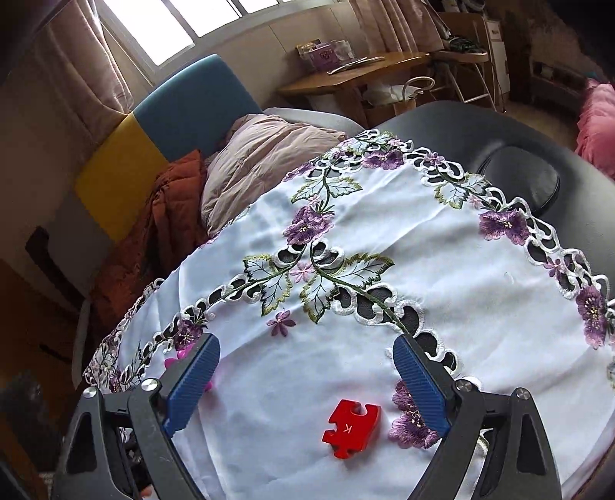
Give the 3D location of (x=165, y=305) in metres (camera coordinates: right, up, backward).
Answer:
(-0.222, -0.058, -0.324)

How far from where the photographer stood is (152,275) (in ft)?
1.732

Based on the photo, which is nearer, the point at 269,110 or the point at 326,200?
the point at 326,200

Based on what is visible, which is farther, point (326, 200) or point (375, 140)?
point (375, 140)

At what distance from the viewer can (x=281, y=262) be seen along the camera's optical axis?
0.883 feet

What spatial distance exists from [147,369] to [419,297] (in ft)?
1.186

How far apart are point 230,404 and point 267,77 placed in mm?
1228

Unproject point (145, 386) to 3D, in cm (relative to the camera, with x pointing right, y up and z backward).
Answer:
(-5.7, -4.2, -6.3)

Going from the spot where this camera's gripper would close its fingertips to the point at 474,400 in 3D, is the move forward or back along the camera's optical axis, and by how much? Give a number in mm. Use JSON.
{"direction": "back", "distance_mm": 74}

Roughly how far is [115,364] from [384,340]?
473 mm

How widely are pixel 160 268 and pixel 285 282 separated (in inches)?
17.80

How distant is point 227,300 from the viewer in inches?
10.69

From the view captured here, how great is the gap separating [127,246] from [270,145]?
0.572m

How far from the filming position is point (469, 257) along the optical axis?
0.572 ft

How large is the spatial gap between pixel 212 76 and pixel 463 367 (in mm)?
968

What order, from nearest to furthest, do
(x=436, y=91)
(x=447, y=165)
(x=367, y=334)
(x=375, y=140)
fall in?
(x=367, y=334) < (x=447, y=165) < (x=375, y=140) < (x=436, y=91)

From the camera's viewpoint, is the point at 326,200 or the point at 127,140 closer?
the point at 326,200

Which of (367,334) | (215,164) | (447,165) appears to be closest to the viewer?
(367,334)

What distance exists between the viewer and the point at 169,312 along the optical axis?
313 mm

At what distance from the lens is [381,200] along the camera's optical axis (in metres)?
0.254

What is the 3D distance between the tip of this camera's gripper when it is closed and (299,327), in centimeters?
8.8

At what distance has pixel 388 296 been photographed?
0.193m

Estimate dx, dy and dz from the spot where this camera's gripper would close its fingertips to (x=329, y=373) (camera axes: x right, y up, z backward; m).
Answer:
(0.018, -0.049, -0.051)

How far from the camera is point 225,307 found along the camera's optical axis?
269 millimetres

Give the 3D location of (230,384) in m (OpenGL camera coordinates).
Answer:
(-0.075, -0.116, -0.209)

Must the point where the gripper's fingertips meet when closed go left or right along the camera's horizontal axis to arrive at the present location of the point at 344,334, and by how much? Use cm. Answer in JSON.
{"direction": "right", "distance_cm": 3.1}

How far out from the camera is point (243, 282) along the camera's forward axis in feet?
0.913
